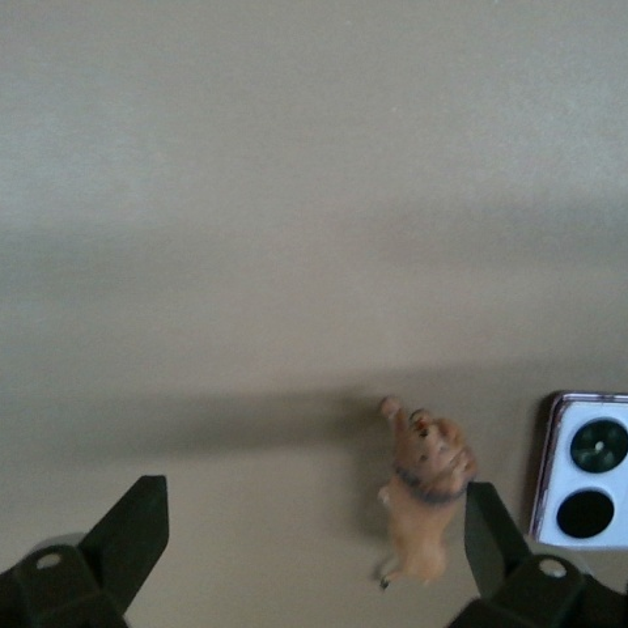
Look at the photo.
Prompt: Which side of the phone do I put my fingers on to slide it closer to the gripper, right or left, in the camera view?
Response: right

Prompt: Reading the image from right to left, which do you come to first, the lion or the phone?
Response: the phone

